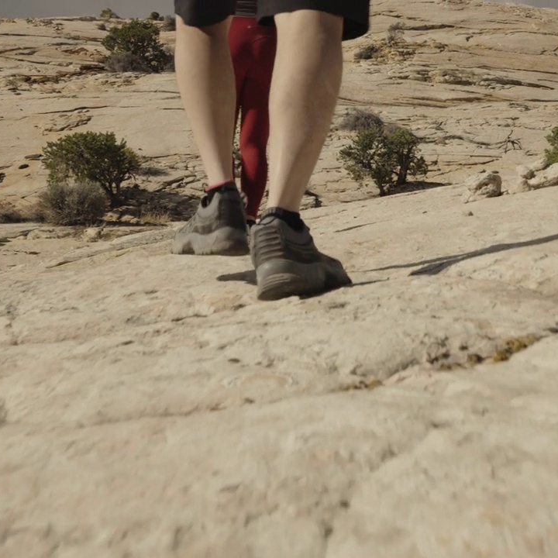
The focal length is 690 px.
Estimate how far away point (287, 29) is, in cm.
139.5
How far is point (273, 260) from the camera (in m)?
1.376
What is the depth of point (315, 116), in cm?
141.6
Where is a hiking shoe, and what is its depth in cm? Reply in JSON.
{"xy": [291, 262], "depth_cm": 137.0}
